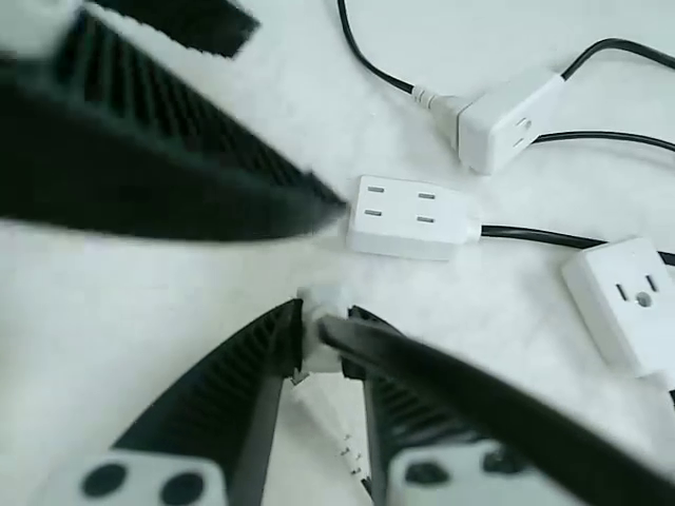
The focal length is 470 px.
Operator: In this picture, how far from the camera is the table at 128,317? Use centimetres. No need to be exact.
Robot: 19 centimetres
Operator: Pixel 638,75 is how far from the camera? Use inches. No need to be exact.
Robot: 10 inches
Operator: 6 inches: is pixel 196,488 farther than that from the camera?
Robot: no
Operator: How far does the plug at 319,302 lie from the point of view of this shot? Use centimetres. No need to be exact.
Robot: 13 centimetres
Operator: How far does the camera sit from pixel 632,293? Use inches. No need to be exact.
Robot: 7 inches
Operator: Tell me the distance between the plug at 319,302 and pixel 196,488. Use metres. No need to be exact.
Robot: 0.07 metres
